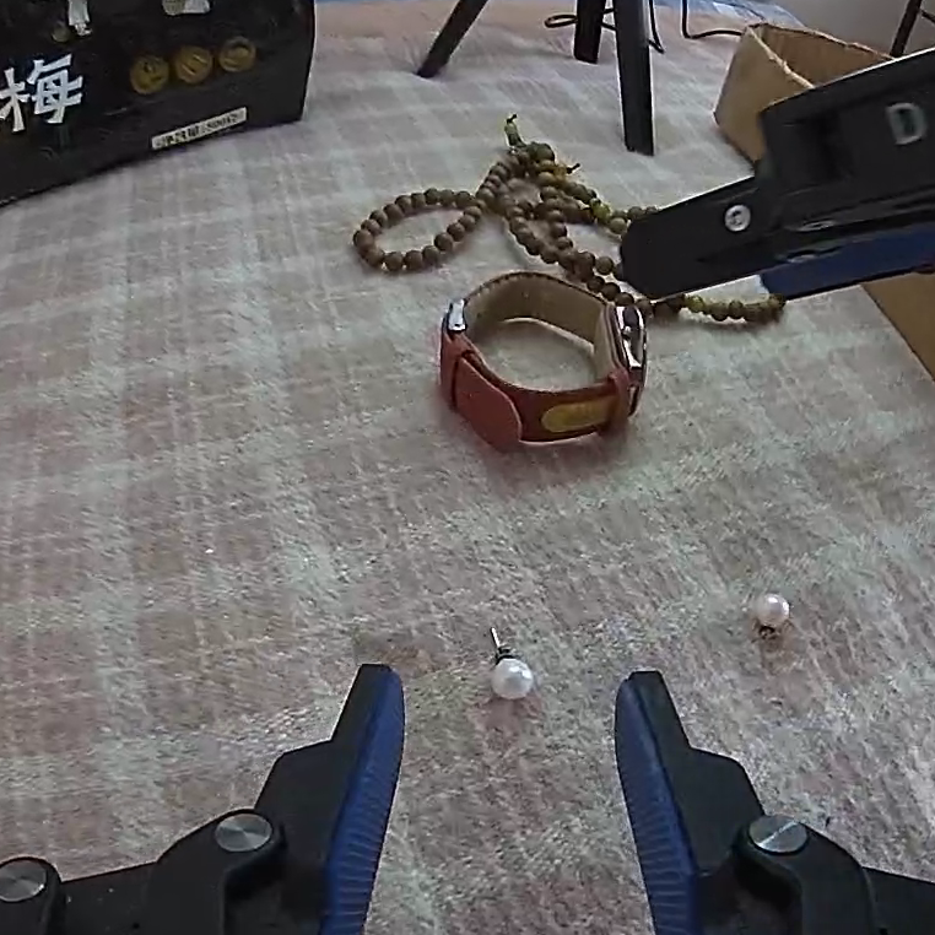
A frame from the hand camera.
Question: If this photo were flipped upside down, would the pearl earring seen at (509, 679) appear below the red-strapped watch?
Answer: No.

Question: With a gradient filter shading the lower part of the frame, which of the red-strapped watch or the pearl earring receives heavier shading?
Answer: The pearl earring.

